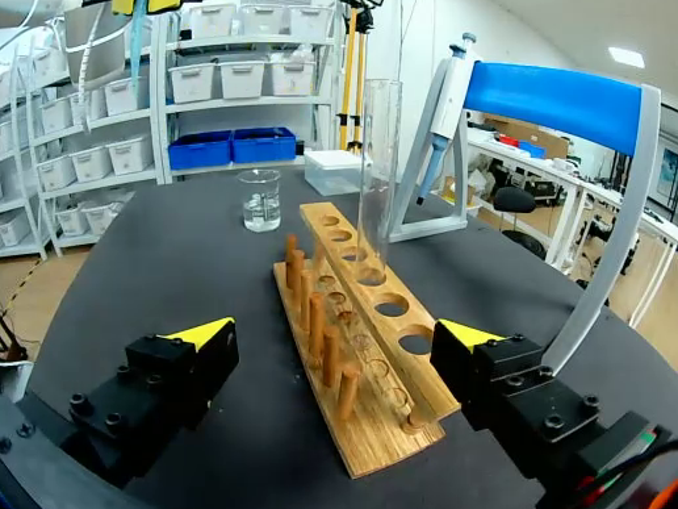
Of the rack at (372, 433) and the spot at pixel (195, 79), the one with the larger depth is the spot at pixel (195, 79).
In camera coordinates, the test tube at (375, 157) has a depth of fourteen centimetres.
The camera is separated from the spot at pixel (293, 403) by nineteen centimetres.
The distance from the camera to the spot at pixel (217, 226) exceeds that to the spot at pixel (379, 359) by twenty-one centimetres.
The estimated distance from the rack at (372, 433) to the test tube at (375, 157) is seventeen centimetres.
From the look of it, the spot at pixel (545, 282) is thirty-one centimetres from the camera.
The spot at pixel (509, 21) sits deeper in the scene than the spot at pixel (180, 226), by one hundred seventy-two centimetres.
